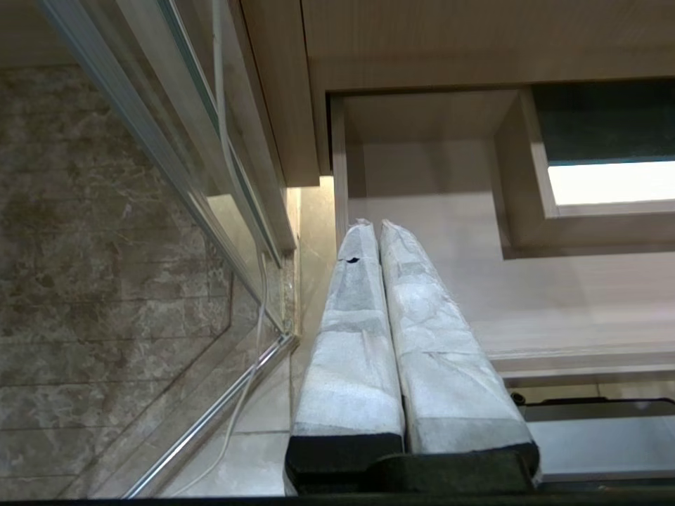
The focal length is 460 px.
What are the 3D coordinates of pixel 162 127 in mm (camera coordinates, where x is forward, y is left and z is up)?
(303, 119, 84)

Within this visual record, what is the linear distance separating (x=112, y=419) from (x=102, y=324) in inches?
7.19

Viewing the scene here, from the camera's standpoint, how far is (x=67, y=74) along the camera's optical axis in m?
1.08

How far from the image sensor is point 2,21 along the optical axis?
1.00 metres

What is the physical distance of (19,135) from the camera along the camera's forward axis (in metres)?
1.04

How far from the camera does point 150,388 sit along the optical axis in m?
0.82

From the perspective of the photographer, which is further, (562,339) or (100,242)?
(100,242)

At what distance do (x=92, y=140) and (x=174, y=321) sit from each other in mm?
487

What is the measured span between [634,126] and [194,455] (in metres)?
0.97

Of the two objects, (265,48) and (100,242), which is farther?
(100,242)

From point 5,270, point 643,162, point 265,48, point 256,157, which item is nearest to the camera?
point 265,48

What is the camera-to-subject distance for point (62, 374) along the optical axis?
835mm

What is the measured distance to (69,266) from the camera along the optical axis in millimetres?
919

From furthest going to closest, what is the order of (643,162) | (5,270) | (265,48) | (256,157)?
(5,270) > (643,162) > (256,157) > (265,48)

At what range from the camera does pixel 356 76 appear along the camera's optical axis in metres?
0.56

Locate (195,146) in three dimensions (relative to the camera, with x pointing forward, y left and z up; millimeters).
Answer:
(361, 116, 84)

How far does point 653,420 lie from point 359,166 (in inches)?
21.60

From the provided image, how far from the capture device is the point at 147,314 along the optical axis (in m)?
0.88

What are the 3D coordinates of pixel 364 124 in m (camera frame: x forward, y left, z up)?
(0.694, -0.038, 0.194)

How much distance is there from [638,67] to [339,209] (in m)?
0.41

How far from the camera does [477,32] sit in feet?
1.62

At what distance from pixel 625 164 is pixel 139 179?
95.3 centimetres
